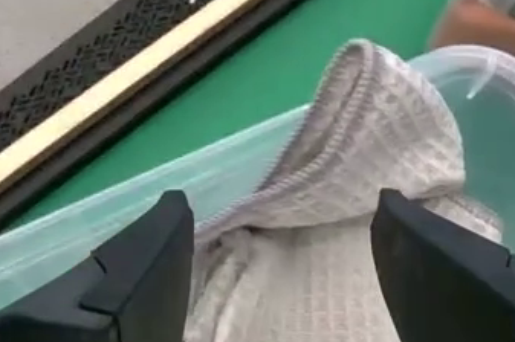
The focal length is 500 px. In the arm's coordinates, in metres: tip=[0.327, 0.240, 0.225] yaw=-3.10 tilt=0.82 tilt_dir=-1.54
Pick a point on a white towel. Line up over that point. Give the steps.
White towel: pixel (277, 261)
Spot straight below the gripper: (261, 290)
Offset right in the picture ≈ 0.006 m
Offset up in the picture ≈ 0.012 m
Picture right, in the arm's axes = (cos(yaw), sin(yaw)) = (cos(-3.10), sin(-3.10)) = (-0.999, -0.042)
Picture up, in the arm's axes = (-sin(yaw), cos(yaw)) = (0.042, -0.999)
Move = offset right · picture right + offset up · picture up = 0.006 · (-0.999, -0.042) + 0.012 · (0.042, -0.999) = (-0.005, -0.012) m
Goal = tip + move = (0.327, 0.240) + (-0.005, -0.012) = (0.322, 0.228) m
Length of the move = √((-0.005)² + (-0.012)²) = 0.013 m
Lined up to begin with (within 0.02 m)? 0.013 < 0.02, so yes
